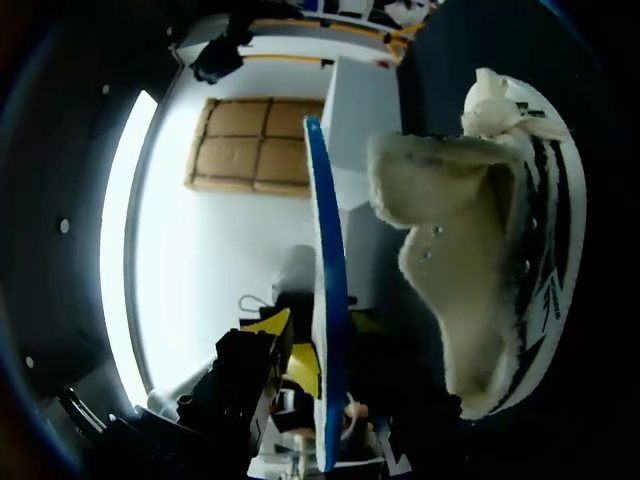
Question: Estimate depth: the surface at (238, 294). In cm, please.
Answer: 147.9

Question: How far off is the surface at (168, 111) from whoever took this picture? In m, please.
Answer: 1.465

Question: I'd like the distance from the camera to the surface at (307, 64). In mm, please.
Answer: 1545

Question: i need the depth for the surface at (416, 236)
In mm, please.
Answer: 127

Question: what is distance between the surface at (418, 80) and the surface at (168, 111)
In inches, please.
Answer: 92.5

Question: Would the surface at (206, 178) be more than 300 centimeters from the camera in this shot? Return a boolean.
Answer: False

